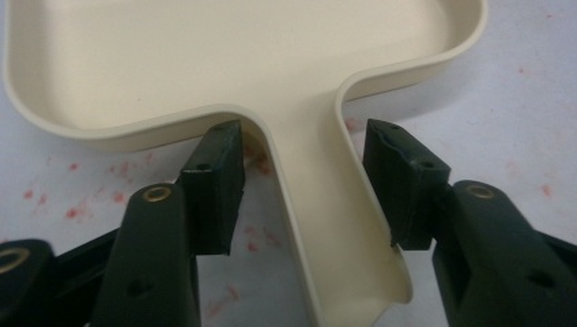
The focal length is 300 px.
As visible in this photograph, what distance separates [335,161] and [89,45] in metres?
0.103

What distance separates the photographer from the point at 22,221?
9.9cm

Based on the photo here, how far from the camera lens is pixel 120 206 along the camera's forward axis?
0.102 metres

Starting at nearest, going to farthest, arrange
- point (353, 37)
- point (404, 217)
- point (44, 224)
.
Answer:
point (404, 217) < point (44, 224) < point (353, 37)

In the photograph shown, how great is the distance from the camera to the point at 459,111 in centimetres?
11.9

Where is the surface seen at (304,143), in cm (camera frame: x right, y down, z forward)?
(0.6, -0.7, 10.3)

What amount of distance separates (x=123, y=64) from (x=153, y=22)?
0.022 metres

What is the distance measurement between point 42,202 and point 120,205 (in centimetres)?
2.7

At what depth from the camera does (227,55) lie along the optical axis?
0.376 ft

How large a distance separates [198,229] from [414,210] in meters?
0.052

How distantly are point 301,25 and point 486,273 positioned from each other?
10.7 centimetres

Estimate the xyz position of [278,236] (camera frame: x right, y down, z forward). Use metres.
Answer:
(-0.003, 0.025, 0.100)

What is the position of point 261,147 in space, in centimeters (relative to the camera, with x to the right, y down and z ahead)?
(-0.9, -0.5, 10.1)

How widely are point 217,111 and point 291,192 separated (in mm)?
36

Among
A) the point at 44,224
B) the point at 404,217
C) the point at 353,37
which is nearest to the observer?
the point at 404,217

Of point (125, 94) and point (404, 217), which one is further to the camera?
point (125, 94)

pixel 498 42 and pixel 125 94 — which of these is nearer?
pixel 125 94

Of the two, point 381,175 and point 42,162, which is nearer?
point 381,175

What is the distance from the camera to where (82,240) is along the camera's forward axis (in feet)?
0.319

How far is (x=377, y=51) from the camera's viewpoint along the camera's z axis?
118 millimetres

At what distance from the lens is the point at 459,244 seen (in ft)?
0.200

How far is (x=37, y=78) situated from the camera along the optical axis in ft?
0.334

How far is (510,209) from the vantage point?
0.203ft
